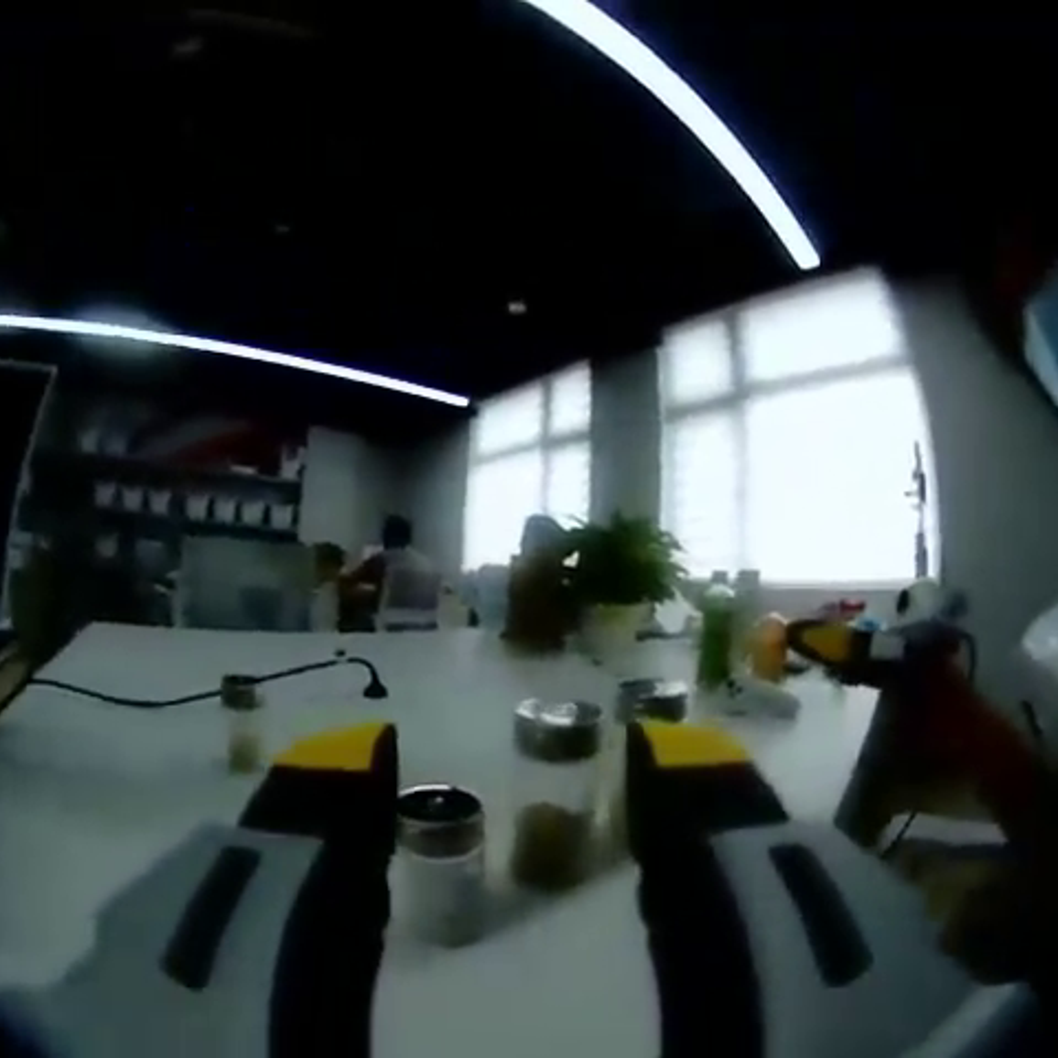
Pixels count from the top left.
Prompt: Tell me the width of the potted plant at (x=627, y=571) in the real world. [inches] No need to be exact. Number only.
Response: 11

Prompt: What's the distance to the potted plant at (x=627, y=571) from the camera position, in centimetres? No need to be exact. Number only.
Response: 112

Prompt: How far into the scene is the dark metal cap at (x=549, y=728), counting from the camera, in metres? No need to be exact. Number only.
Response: 0.24

